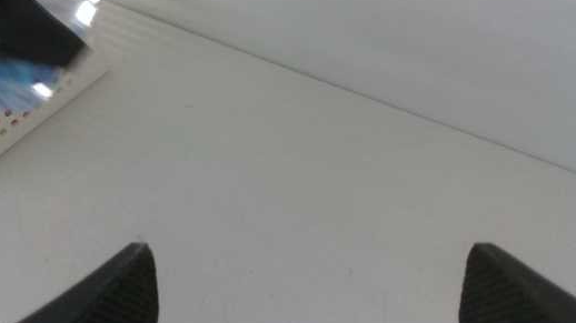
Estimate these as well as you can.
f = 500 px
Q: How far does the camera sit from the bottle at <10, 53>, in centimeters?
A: 27
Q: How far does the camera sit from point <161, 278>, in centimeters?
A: 46
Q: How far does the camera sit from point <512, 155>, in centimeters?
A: 56
